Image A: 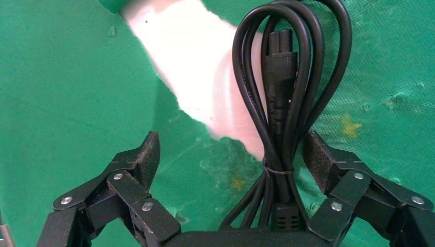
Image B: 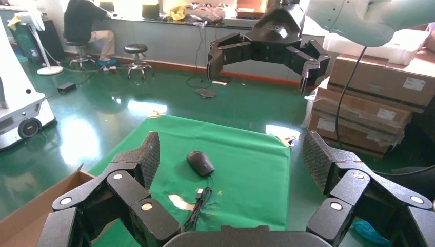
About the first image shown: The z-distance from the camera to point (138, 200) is 90 millimetres.
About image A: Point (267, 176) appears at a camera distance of 151 millimetres.
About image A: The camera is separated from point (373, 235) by 159 millimetres.
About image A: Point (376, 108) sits 137 millimetres from the camera.
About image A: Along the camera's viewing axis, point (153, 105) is 188 millimetres out.
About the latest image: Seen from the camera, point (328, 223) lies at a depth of 77 millimetres.
